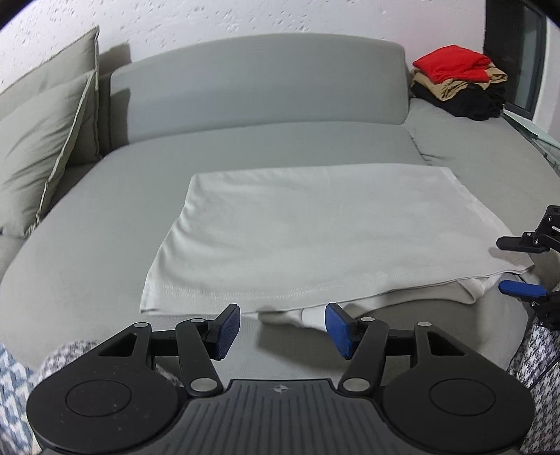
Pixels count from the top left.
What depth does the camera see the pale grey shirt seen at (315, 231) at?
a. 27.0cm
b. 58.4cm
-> a.
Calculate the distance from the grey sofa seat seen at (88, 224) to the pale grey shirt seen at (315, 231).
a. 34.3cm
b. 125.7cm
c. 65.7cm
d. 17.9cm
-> a.
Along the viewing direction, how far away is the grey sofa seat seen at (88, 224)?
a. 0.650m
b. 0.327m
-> b.
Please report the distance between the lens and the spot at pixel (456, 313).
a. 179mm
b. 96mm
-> a.
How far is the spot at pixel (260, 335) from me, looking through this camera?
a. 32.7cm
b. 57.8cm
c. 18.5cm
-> c.
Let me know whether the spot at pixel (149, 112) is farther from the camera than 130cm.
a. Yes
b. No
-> b.
